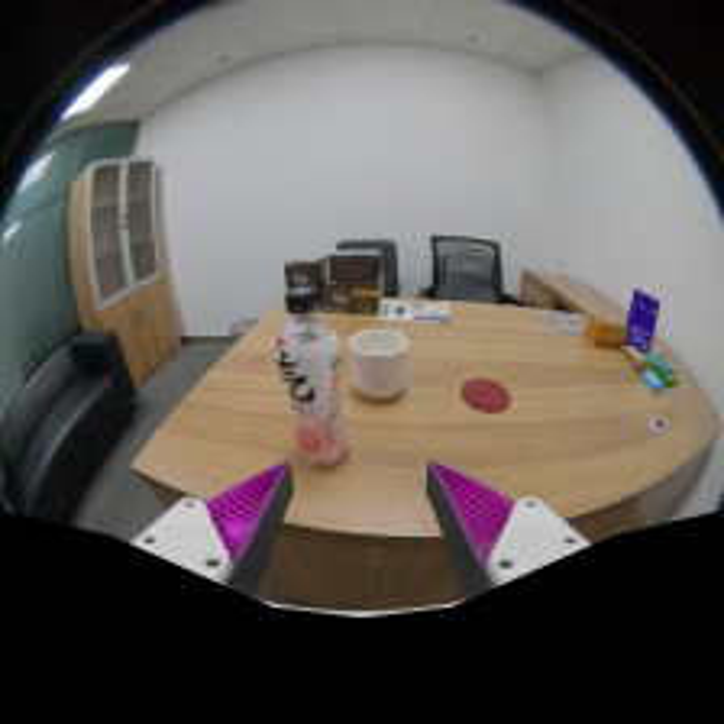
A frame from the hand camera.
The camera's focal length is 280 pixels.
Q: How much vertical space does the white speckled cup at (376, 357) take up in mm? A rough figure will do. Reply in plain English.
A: It's 89 millimeters tall.
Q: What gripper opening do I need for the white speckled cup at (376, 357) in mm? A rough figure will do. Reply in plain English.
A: 80 millimeters
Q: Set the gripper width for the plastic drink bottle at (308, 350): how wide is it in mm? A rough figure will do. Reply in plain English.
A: Around 53 millimeters across.
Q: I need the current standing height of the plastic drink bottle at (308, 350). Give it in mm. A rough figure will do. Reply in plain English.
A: It's 206 millimeters tall.
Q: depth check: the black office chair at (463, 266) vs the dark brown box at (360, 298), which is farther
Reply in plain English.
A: The black office chair is more distant.
